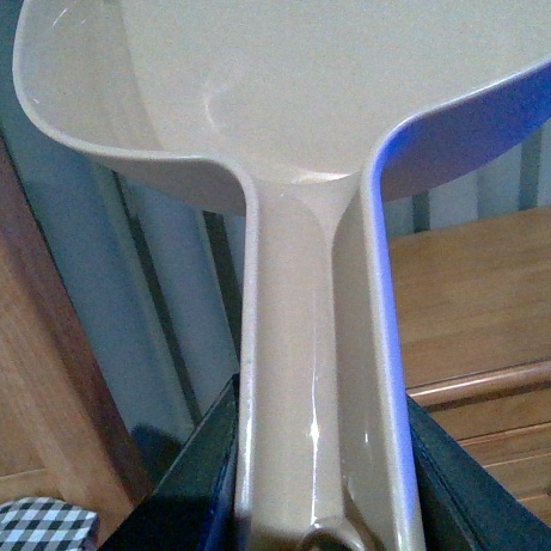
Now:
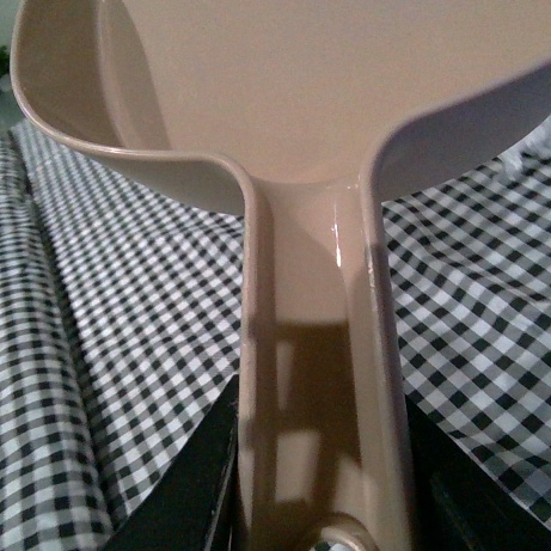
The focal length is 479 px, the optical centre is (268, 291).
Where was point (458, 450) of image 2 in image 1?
on the gripper
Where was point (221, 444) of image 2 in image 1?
on the gripper
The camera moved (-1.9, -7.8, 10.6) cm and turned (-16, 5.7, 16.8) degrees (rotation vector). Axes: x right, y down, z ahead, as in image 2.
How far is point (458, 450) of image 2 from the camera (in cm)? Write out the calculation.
Match in image 1: it moves with the camera, so can't triangulate
Depth ≈ 7.6 cm
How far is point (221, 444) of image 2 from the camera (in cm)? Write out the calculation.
Match in image 1: it moves with the camera, so can't triangulate
Depth ≈ 7.5 cm
